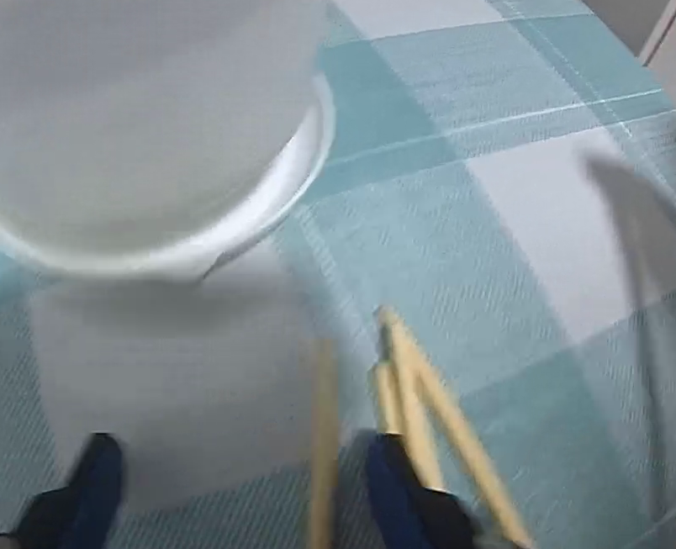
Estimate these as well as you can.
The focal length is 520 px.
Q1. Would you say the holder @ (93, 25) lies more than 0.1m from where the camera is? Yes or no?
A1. no

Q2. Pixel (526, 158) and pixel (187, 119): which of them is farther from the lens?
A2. pixel (526, 158)

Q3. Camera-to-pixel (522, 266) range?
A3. 0.171m

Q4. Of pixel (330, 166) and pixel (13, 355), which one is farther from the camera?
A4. pixel (330, 166)

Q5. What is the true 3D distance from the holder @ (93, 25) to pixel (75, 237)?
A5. 0.073m

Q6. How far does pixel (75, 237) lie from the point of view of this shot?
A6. 0.127m

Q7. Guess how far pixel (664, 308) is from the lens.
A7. 0.172m

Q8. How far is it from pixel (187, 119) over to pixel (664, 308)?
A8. 0.178m

